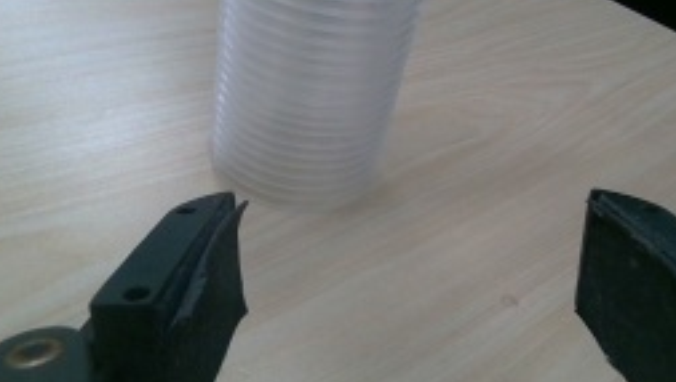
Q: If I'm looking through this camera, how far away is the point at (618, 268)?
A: ~0.088 m.
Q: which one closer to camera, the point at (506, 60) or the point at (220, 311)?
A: The point at (220, 311).
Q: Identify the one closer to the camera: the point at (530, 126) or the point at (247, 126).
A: The point at (247, 126).
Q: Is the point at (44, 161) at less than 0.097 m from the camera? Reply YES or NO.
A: NO.
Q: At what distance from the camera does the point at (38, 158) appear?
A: ~0.225 m.
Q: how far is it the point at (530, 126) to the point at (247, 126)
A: ~0.173 m.
